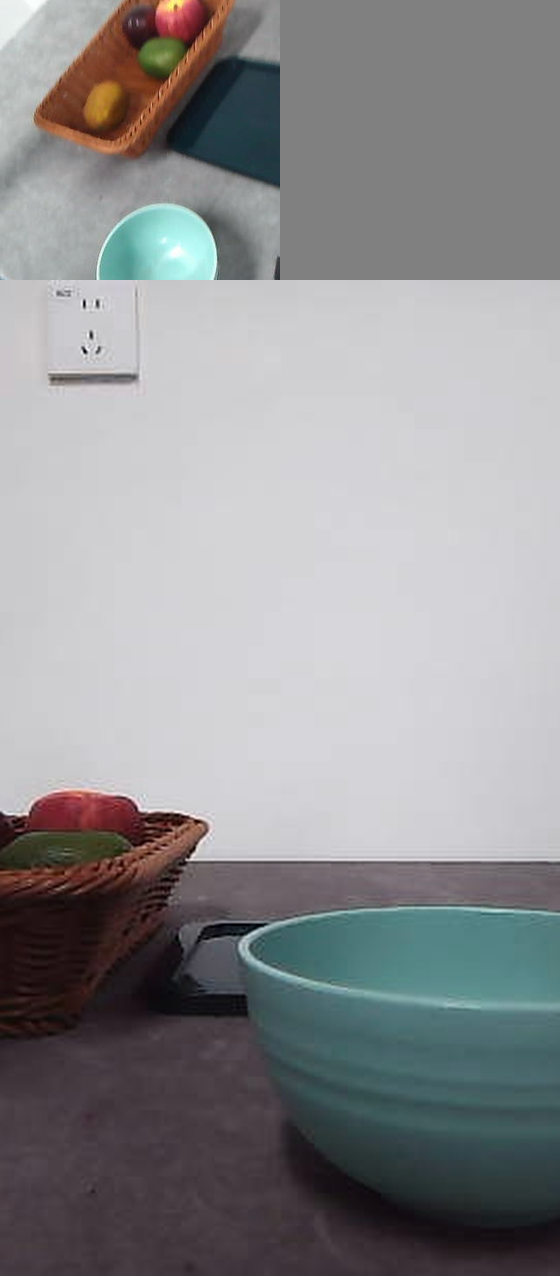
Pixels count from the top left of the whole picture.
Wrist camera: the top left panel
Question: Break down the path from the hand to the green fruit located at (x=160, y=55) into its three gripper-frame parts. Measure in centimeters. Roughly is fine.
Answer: Right by 4cm, then up by 3cm, then forward by 44cm.

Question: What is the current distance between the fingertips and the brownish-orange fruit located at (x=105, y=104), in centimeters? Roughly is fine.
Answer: 41cm.

